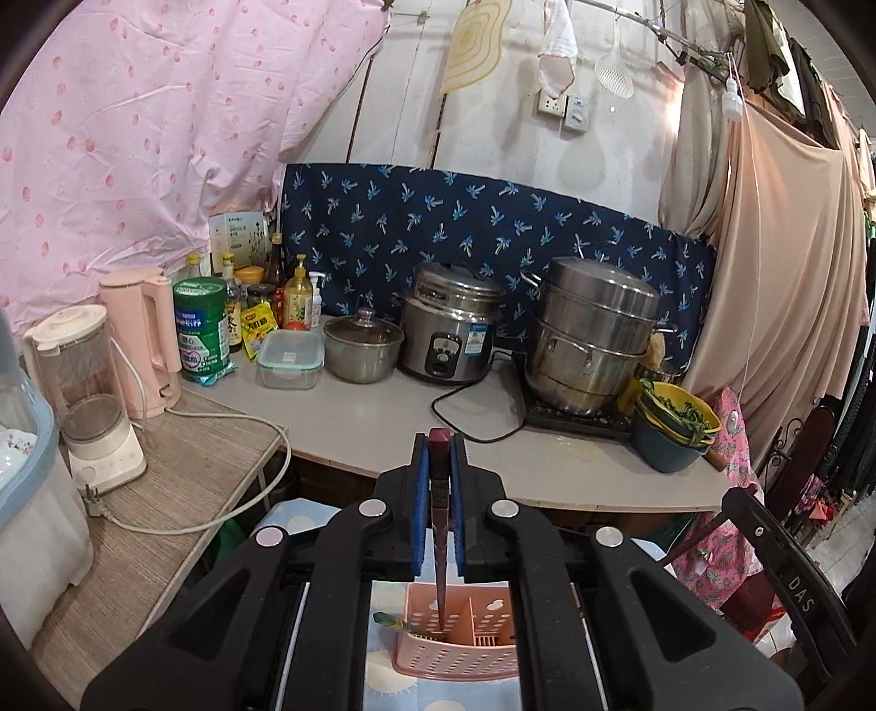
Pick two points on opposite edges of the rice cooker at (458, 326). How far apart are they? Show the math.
Physical size ~ 22.3 cm
Endpoints: (401, 317), (494, 333)
Size in pixels = sqrt((494 - 401)**2 + (333 - 317)**2) = 94 px
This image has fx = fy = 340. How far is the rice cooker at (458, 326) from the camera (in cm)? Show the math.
Depth = focal length * physical size / size in pixels = 340 * 22.3 / 94 = 80.7 cm
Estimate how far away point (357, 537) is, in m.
0.066
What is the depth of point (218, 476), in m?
0.379
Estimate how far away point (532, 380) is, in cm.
76.2
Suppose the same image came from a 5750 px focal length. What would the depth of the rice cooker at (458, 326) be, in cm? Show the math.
Depth = focal length * physical size / size in pixels = 5750 * 22.3 / 94 = 1364.1 cm
